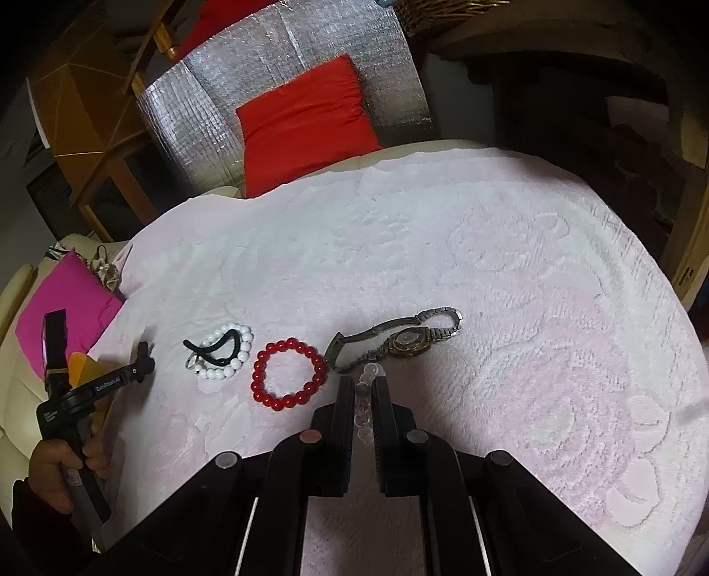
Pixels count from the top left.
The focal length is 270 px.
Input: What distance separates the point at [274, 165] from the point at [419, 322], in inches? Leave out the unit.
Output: 26.5
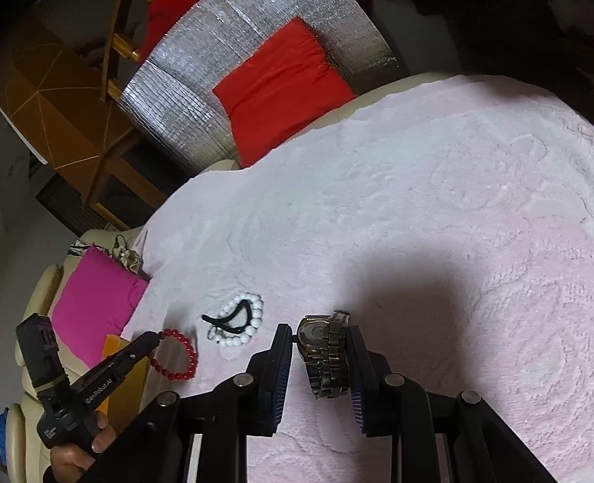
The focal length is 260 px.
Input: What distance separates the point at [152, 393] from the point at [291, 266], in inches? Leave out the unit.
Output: 11.9
